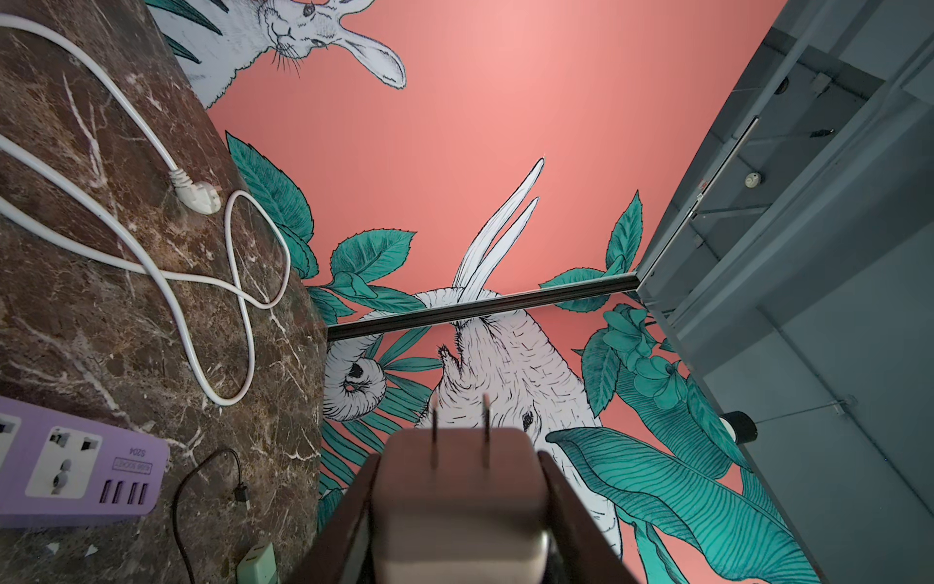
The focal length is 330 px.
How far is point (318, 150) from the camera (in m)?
0.56
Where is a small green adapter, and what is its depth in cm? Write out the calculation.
Position in the image: (258, 564)
Edges: (239, 563), (275, 563)
Span in the image = 275 − 239 = 36 px
Real span ≈ 4.0 cm
Distance = focal length × real span / span in the image = 330 × 4.0 / 36 = 36.7 cm
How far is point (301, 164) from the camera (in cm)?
57.2
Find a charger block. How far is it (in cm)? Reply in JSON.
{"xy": [82, 471], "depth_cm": 20.2}
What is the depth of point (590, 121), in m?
0.63
